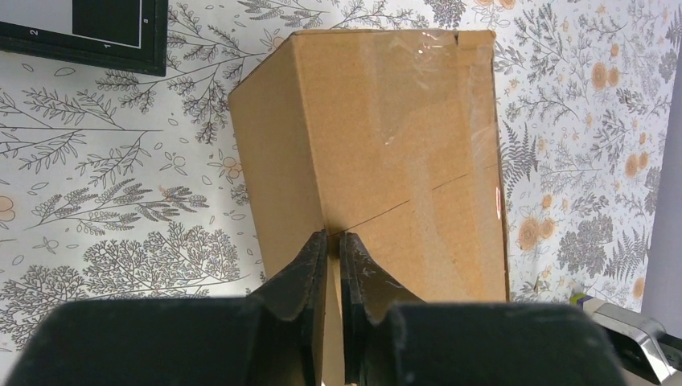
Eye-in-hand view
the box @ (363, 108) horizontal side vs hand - Right.
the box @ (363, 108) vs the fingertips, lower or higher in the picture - Higher.
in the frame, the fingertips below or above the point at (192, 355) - Above.
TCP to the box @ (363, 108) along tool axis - 0.041 m.
